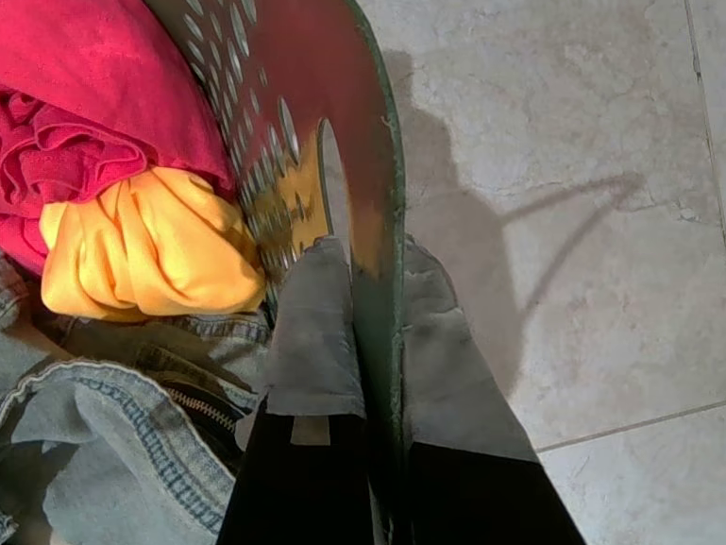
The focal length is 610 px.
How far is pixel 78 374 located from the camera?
276 millimetres

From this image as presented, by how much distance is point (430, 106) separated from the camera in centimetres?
45.9

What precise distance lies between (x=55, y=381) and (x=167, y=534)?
0.09 metres

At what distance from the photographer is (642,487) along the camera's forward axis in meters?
0.50

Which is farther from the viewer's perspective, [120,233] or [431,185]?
[431,185]

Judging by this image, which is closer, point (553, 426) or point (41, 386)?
point (41, 386)

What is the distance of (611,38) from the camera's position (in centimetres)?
47.9

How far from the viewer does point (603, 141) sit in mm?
481

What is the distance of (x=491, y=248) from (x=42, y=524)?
0.35m

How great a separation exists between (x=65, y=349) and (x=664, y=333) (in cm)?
43.3

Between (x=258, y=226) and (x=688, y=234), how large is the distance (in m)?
0.36

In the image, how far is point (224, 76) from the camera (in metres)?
0.26

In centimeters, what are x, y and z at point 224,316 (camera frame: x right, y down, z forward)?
(-8.1, 2.5, 34.5)

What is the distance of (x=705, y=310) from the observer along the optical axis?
497 millimetres

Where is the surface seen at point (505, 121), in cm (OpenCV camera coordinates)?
(10.5, -11.4, 46.8)

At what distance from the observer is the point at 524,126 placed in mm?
471

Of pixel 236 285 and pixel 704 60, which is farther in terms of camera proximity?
pixel 704 60

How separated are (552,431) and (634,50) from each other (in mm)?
299

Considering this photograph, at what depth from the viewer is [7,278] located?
0.32 m

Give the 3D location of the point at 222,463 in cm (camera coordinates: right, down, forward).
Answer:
(-6.8, 9.1, 28.5)

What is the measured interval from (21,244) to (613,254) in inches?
16.36
